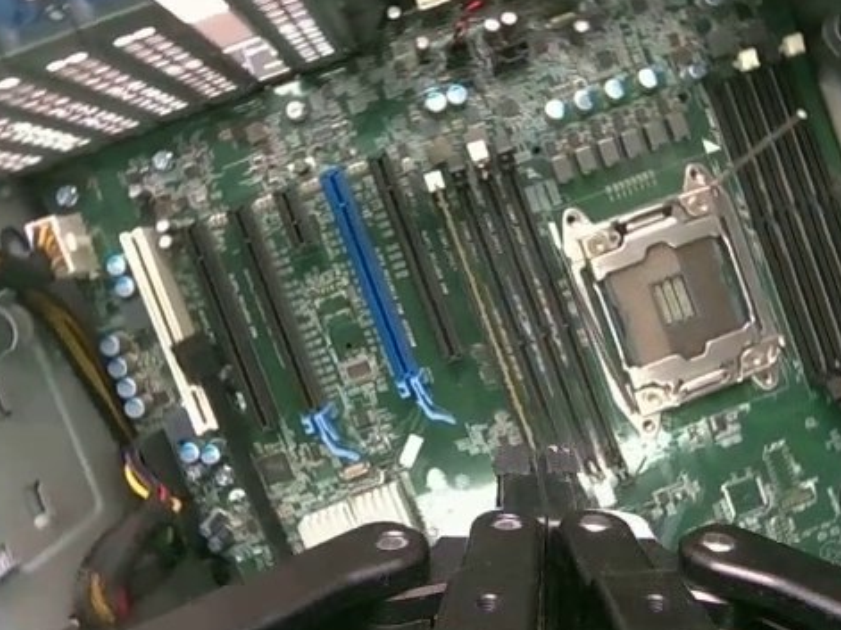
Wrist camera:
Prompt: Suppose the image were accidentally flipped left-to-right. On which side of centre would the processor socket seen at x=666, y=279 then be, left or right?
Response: Left.

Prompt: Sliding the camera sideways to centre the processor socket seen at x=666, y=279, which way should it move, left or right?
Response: Right.

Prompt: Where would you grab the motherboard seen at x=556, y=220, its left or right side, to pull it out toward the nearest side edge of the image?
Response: Right.

